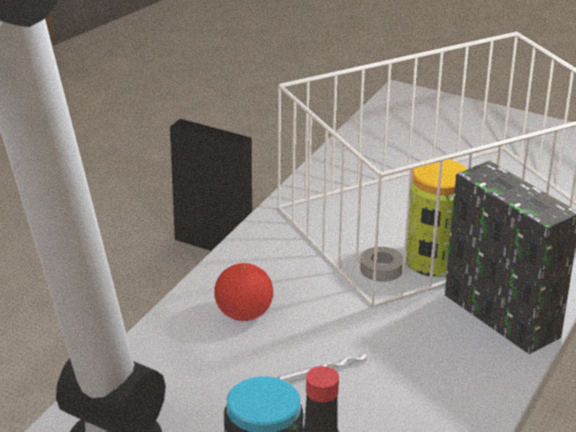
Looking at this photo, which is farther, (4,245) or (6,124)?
(4,245)

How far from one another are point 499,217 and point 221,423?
434mm

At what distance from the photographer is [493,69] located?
4197 millimetres

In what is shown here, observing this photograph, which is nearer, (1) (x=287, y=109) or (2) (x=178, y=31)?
(1) (x=287, y=109)

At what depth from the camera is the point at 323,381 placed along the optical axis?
3.761ft

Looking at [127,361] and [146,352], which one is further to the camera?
[146,352]

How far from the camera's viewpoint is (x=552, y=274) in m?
1.613

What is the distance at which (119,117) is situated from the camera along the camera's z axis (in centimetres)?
388.7

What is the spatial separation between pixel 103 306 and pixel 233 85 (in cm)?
281.0

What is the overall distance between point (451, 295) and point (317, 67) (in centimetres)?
250.7

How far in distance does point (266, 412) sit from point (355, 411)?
253 millimetres

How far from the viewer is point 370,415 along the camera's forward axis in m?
1.562

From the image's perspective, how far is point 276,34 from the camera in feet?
14.475

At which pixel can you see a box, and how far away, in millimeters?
(510,255), 1631 millimeters

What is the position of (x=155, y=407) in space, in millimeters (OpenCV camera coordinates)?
(-149, 215, 1443)

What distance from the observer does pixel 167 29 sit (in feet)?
14.567

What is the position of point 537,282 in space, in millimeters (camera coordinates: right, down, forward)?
(312, 83, 1605)

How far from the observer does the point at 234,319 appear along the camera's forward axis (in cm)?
169.9
